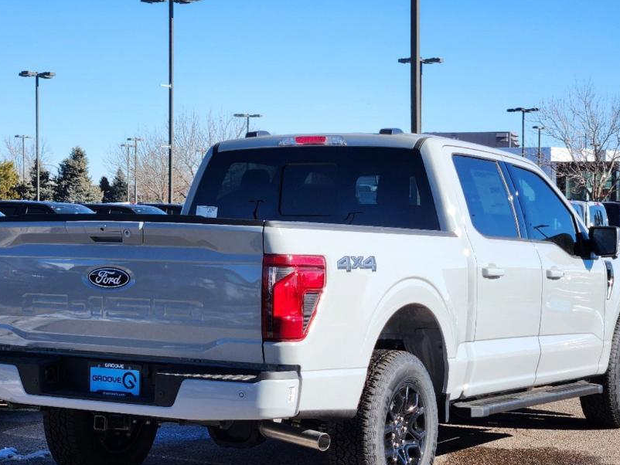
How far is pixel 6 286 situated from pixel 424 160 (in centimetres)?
254

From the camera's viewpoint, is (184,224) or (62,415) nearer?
(184,224)

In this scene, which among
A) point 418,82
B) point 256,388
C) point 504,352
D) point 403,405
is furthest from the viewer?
point 418,82

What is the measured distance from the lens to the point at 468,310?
20.7 feet

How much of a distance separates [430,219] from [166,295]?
1.98m

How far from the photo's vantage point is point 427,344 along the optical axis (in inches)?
245

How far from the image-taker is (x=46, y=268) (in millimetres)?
5363

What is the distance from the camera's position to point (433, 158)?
652 cm

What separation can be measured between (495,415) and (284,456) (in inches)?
99.2

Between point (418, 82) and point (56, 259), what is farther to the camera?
point (418, 82)

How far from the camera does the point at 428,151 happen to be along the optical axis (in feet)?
21.5

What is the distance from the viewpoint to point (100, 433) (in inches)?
249

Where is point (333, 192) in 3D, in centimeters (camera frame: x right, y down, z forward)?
(15, -25, 680)

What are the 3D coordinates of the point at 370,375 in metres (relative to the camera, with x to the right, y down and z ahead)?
(0.30, 0.72, 5.43)

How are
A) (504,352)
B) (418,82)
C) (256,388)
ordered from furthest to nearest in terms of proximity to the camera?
1. (418,82)
2. (504,352)
3. (256,388)

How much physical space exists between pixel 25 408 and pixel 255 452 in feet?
8.90

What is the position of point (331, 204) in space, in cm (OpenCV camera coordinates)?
(13, -17, 676)

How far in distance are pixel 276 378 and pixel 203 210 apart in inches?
97.2

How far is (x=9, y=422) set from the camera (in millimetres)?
8524

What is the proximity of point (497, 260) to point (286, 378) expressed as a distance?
2245mm

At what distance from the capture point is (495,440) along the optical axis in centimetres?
787

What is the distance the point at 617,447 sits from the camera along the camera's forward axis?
761cm

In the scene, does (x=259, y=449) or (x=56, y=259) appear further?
(x=259, y=449)
